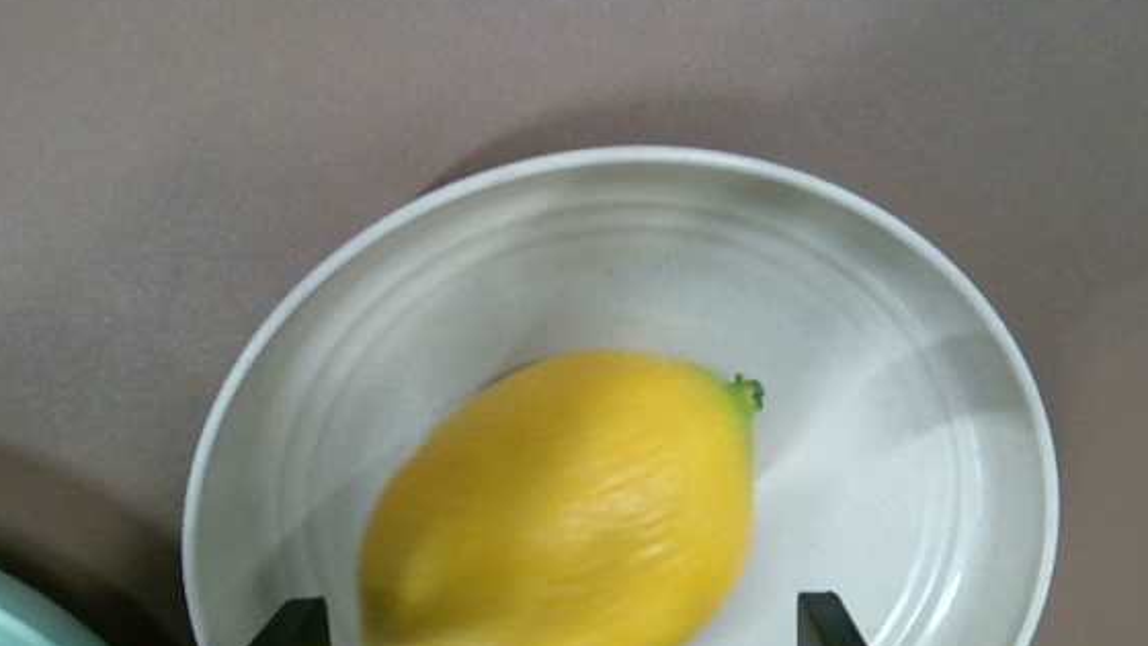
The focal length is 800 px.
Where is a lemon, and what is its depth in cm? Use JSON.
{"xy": [564, 540], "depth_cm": 14.5}
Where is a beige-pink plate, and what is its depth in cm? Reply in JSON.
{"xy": [880, 355], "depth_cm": 18.7}
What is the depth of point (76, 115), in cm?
16.9
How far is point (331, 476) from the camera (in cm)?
18.8
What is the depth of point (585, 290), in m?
0.179
